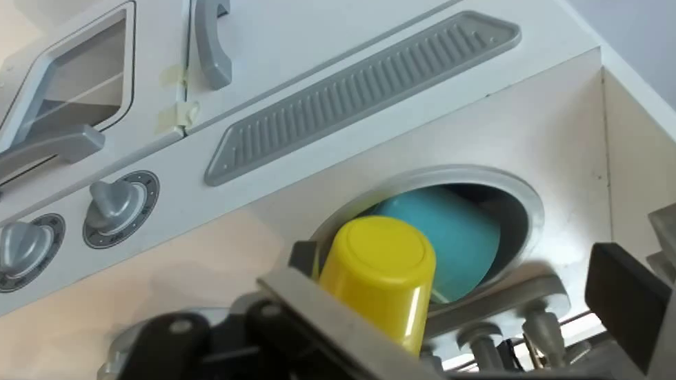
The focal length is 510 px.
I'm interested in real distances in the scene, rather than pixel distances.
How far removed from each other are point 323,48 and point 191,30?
0.160m

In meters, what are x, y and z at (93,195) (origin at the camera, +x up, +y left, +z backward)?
(-0.003, 0.147, -0.312)

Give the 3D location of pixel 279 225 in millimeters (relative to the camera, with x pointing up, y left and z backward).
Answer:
(-20, 32, -283)

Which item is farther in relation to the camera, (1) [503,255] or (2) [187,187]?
(1) [503,255]

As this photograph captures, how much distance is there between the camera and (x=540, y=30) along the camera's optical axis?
0.824 ft

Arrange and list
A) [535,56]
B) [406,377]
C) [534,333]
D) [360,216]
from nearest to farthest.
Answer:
[406,377]
[535,56]
[360,216]
[534,333]

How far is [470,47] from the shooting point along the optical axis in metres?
0.265

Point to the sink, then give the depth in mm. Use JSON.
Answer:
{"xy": [534, 213], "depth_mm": 319}

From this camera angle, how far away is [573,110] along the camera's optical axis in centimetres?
25.4

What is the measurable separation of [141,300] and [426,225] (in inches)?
7.10

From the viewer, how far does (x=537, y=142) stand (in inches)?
10.56

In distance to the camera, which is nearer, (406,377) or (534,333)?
(406,377)

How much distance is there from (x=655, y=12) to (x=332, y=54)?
0.213m

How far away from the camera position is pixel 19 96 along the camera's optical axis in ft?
1.633

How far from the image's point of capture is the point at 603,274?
149mm

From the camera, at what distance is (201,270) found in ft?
0.989

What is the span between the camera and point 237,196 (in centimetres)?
27.3

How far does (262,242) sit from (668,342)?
0.730 feet

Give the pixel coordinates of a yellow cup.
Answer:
(384, 261)
